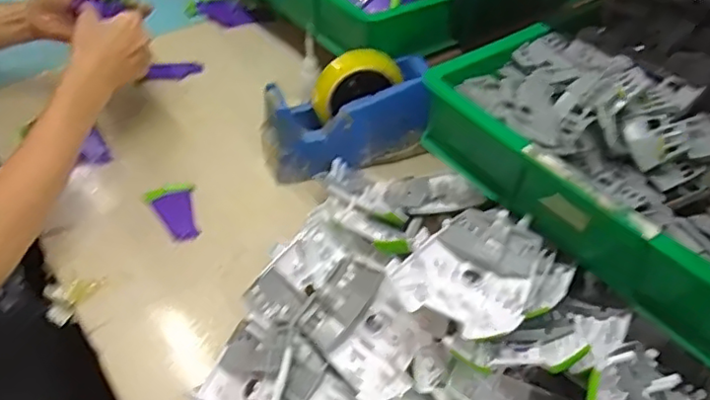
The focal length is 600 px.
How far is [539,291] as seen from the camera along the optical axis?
1.553ft

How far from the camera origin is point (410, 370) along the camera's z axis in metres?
0.450

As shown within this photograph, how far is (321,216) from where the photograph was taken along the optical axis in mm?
566

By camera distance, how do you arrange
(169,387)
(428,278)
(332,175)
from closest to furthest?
1. (428,278)
2. (169,387)
3. (332,175)

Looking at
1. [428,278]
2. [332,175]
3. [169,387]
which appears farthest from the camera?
[332,175]

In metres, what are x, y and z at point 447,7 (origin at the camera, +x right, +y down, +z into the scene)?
(0.112, -0.233, 0.725)

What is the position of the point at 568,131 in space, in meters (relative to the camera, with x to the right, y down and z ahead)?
(0.183, -0.058, 0.506)

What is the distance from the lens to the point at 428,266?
1.510 ft

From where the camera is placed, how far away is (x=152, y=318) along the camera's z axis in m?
0.556

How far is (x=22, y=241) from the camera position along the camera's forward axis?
539mm

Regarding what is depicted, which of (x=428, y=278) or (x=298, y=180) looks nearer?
(x=428, y=278)

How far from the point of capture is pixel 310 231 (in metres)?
0.562

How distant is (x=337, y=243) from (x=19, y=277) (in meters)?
0.392

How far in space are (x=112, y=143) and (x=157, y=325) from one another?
0.269 meters

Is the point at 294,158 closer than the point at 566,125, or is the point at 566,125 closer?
the point at 566,125

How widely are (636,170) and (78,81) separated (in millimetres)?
531

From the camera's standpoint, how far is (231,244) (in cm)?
61.7

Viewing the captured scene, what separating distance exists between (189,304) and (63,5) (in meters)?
0.411

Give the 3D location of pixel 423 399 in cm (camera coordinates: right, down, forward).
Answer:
(5.3, 15.4, 45.9)

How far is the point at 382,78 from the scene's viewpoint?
665mm

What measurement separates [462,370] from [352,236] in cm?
17.3

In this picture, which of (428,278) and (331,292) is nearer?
(428,278)

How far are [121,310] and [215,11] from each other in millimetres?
541
